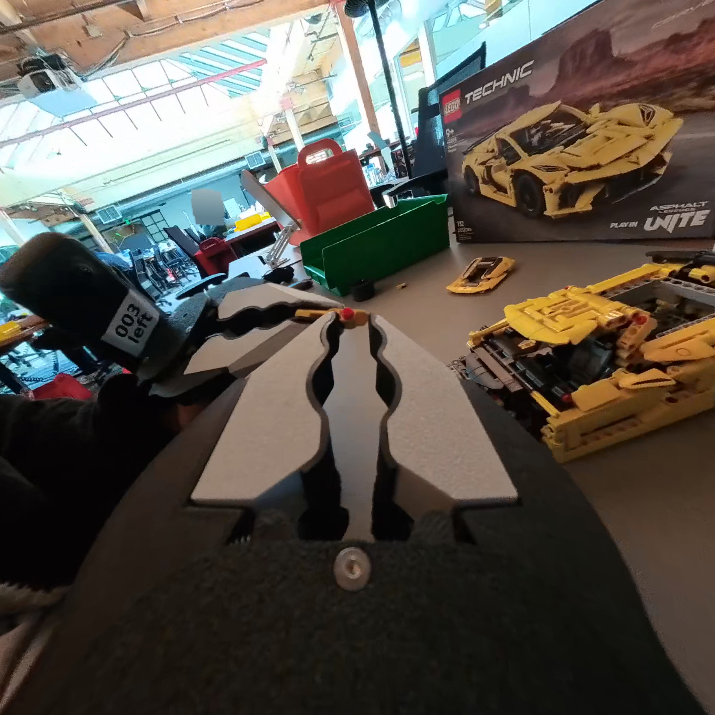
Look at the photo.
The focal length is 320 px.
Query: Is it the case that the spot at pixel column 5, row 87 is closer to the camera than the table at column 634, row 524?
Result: nope
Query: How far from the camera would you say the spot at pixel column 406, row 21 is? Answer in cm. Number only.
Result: 486.2
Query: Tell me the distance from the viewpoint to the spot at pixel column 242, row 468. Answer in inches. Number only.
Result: 2.8
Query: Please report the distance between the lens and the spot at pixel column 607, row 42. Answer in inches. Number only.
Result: 13.7
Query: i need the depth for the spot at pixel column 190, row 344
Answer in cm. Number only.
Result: 20.7
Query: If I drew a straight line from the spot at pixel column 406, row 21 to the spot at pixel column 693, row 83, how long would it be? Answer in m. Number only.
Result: 6.800
